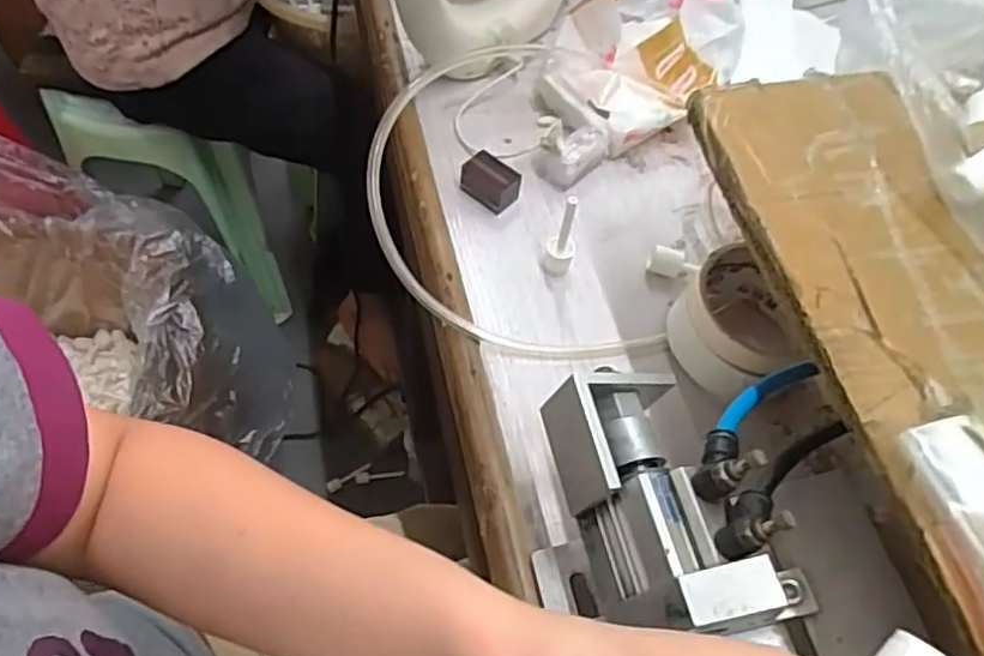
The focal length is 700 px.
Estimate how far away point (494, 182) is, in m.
0.497
